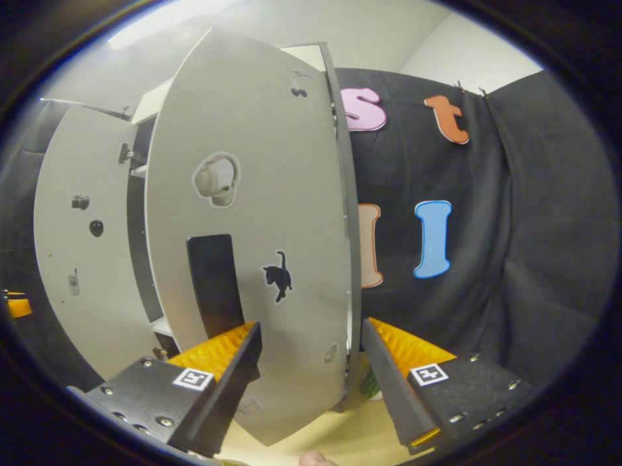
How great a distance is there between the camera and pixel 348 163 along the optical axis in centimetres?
29.8

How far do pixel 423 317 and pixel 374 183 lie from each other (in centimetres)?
63.3

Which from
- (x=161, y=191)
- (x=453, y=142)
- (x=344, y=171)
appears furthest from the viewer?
(x=453, y=142)

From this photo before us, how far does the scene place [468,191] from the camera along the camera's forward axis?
2.115 feet

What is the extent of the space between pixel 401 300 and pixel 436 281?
0.162m

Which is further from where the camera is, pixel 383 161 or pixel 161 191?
pixel 383 161

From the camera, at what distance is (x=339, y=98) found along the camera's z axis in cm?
29.4

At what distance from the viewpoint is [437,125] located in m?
0.626

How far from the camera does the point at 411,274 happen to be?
69.7 cm

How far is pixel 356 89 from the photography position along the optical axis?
2.091 feet

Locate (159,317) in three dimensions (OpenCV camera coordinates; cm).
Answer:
(-42.6, 26.9, 43.2)

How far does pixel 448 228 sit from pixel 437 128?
1.486 ft

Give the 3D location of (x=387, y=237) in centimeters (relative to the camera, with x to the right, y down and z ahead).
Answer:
(26.4, 1.6, 68.9)

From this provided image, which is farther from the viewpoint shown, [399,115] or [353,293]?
[399,115]

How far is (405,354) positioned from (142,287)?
0.576m

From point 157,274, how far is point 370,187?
26.51 inches

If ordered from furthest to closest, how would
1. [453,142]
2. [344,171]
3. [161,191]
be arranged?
[453,142]
[344,171]
[161,191]

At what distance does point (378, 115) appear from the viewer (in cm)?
63.9

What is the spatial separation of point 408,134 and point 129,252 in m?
0.960

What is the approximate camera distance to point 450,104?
612 mm

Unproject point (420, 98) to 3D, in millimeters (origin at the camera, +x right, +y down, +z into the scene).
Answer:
(457, -640, 621)

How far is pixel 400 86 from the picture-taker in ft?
2.044
